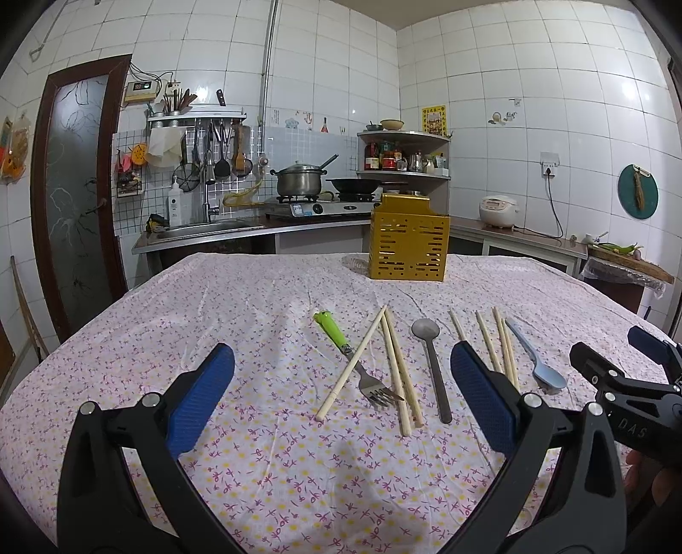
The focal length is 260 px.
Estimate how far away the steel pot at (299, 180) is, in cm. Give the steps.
True span ≈ 17.8 cm
Edges: (304, 163), (310, 196)
Span in the image = √((310 - 304)² + (196 - 163)²) = 34 px
Distance from the camera = focal length · true span / span in the image = 260 · 17.8 / 34 = 136.1 cm
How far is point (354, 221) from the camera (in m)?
1.33
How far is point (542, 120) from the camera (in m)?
1.18
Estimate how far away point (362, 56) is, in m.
1.73
